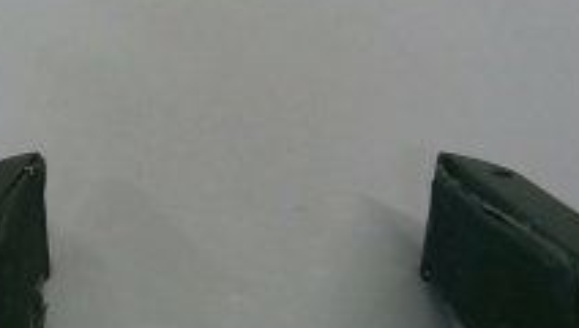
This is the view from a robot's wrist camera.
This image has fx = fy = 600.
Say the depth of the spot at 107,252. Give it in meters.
0.116 meters
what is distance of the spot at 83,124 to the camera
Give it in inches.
5.1 inches
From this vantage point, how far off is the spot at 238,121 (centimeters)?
13.7 centimeters
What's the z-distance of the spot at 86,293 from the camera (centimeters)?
11.2 centimeters
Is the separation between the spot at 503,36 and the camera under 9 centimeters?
No
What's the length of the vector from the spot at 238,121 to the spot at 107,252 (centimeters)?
4.2 centimeters
